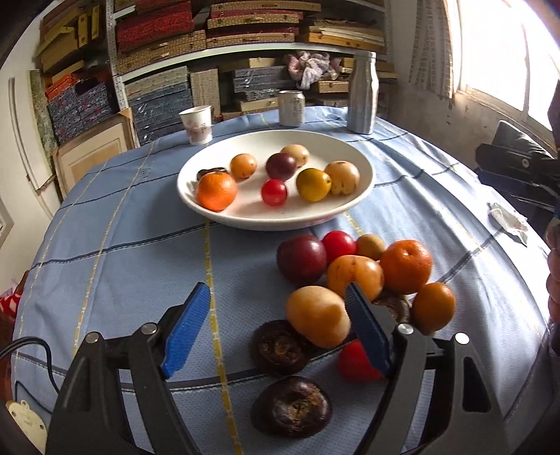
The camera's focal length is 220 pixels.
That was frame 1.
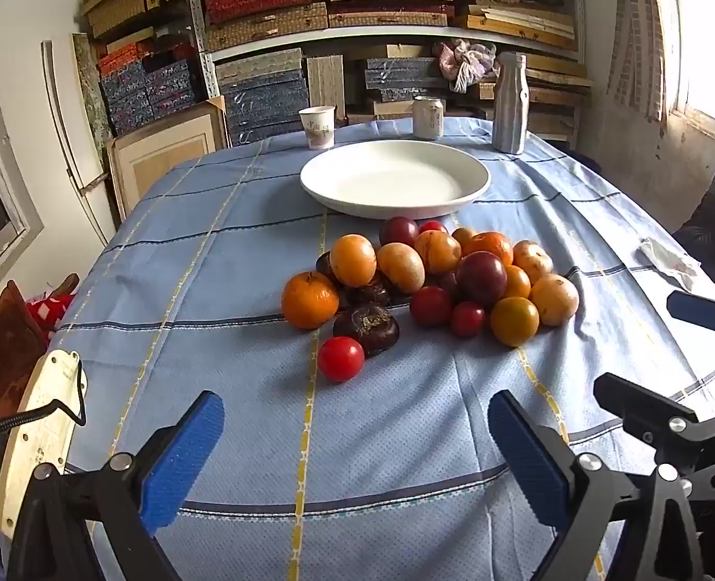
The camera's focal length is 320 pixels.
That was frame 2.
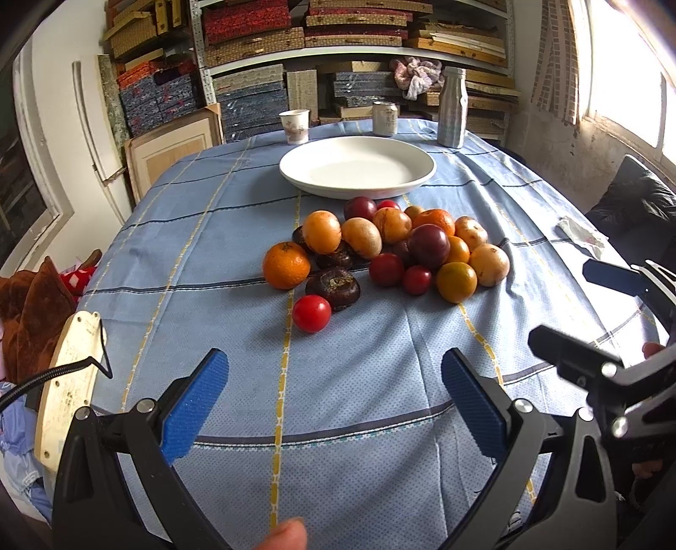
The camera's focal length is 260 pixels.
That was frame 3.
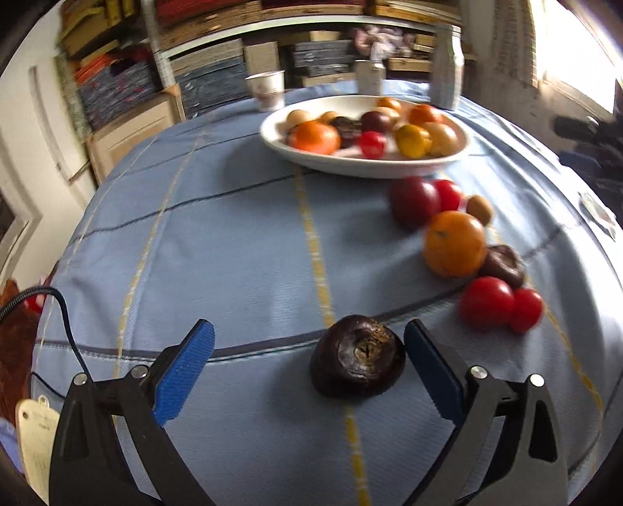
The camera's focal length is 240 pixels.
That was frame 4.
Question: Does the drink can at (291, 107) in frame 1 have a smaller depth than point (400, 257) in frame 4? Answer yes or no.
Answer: No

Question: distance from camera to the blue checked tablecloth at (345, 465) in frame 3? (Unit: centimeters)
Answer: 12.6 centimetres

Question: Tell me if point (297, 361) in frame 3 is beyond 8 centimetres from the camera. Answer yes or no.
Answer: Yes

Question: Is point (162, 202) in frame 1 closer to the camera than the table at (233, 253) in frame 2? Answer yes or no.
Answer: Yes

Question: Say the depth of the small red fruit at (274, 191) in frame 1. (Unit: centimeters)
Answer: 22.3 centimetres

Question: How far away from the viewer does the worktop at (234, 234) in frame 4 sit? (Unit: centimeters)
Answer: 19.3 centimetres

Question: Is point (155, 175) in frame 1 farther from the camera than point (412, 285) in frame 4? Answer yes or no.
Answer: Yes

